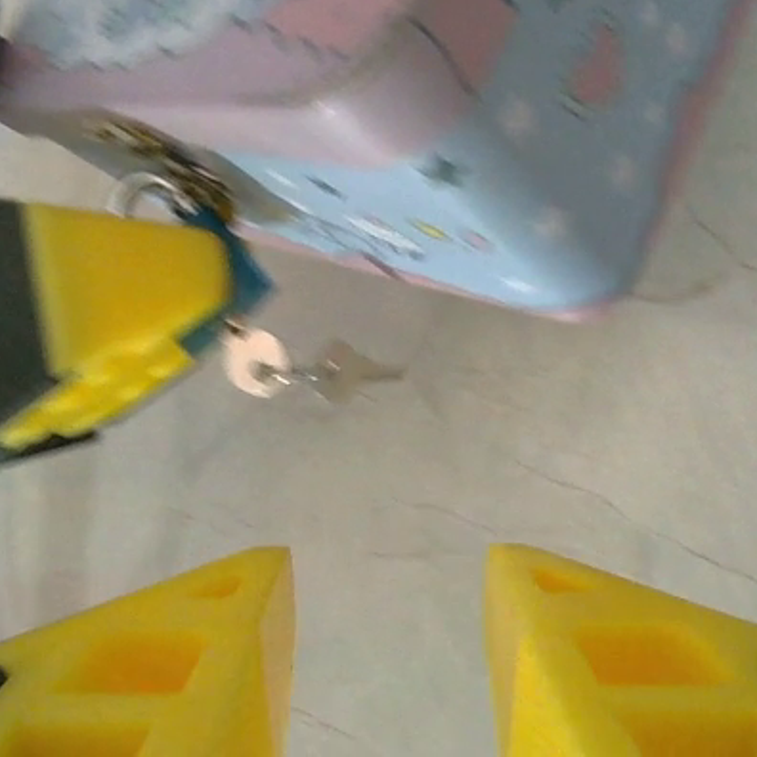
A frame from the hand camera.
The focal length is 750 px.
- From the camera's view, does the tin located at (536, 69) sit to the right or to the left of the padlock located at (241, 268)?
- Right.
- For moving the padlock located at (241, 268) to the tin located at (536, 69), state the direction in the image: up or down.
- Up.
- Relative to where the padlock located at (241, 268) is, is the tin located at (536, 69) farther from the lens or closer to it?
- Closer.
